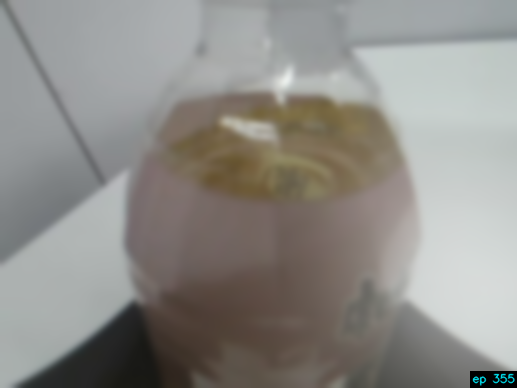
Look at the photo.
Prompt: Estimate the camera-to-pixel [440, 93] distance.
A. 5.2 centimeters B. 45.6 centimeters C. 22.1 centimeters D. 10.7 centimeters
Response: B.

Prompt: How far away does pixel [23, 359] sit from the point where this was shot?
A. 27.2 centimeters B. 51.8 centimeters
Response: A.

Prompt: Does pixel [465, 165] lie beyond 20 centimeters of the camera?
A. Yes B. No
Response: A.

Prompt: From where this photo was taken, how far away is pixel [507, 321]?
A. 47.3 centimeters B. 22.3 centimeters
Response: B.

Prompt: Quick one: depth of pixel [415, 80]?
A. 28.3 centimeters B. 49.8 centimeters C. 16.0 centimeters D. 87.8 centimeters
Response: B.

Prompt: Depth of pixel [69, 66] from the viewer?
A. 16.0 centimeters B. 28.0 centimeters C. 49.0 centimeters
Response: C.

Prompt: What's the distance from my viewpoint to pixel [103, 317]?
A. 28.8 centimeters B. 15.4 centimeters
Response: A.

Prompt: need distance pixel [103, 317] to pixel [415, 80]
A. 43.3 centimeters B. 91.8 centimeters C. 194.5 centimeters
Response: A.

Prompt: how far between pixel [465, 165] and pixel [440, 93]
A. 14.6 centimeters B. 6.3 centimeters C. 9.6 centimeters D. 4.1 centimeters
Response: A.

